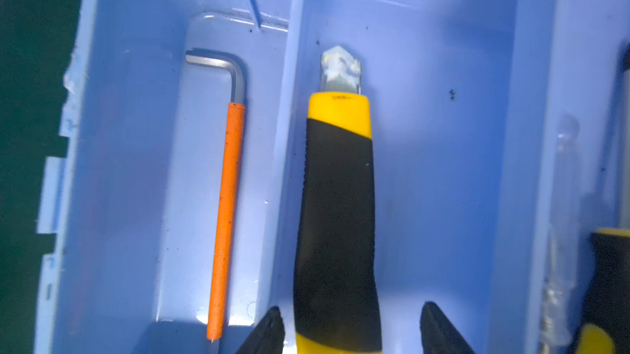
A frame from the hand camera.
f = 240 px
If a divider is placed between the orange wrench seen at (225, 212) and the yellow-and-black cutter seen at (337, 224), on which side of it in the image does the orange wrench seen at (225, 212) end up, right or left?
left

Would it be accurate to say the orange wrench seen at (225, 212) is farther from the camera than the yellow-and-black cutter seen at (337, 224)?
yes

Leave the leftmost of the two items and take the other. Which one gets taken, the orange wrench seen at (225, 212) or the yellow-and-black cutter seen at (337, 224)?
the yellow-and-black cutter

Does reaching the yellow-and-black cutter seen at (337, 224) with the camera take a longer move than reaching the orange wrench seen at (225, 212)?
no

